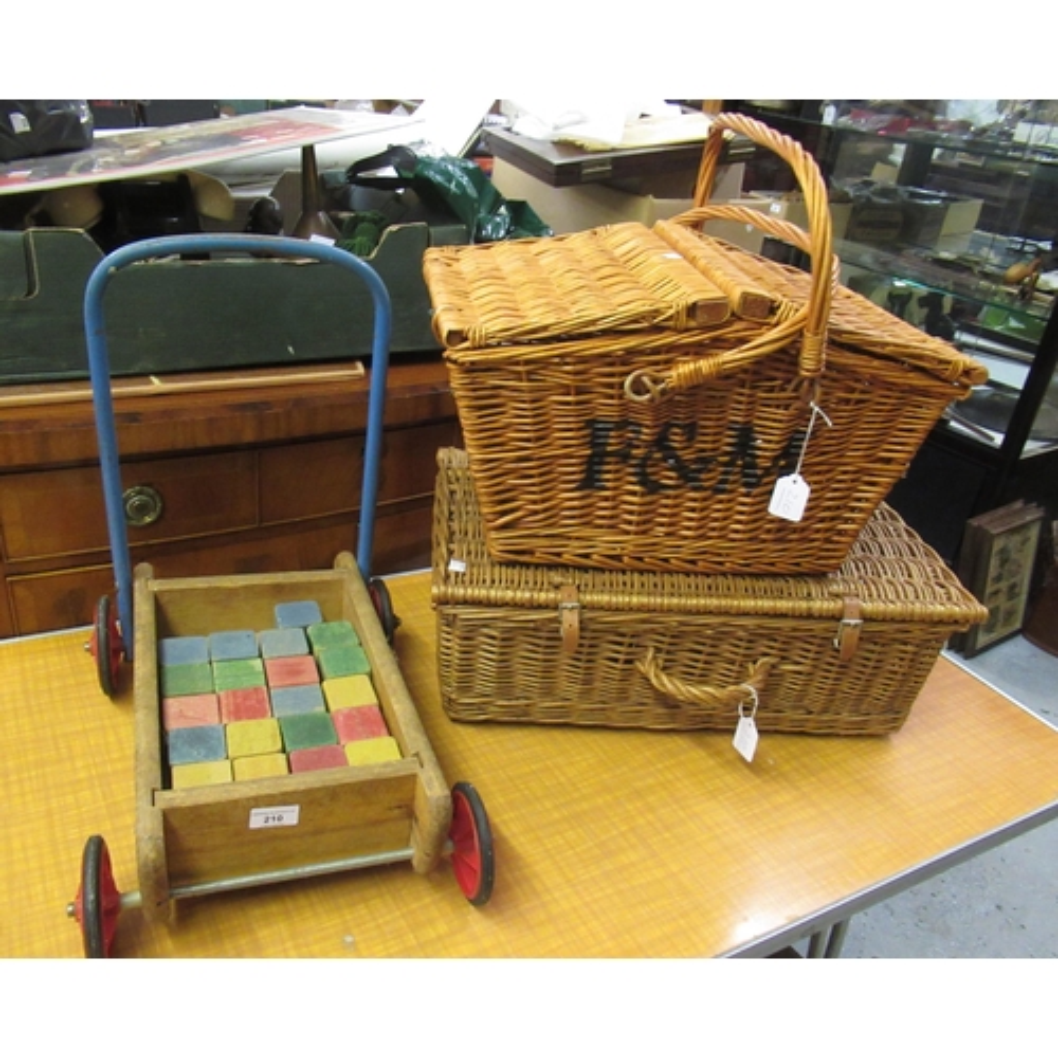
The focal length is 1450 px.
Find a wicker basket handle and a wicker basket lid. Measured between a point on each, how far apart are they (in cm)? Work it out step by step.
Wicker basket handle: at (798, 238), depth ≈ 126.3 cm
Wicker basket lid: at (860, 576), depth ≈ 135.5 cm
Difference in the image plane ≈ 30.7 cm
Depth difference = 135.5 - 126.3 = 9.2 cm
Total distance = sqrt(difference in the image plane^2 + depth difference^2) = sqrt(30.7^2 + 9.2^2) = 32.0 cm
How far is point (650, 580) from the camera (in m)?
1.31
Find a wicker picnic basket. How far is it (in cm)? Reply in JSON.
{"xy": [682, 390], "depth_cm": 120.9}
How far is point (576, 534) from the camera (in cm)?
129.7
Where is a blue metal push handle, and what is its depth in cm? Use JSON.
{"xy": [106, 396], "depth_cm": 123.6}
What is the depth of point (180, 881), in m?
1.13
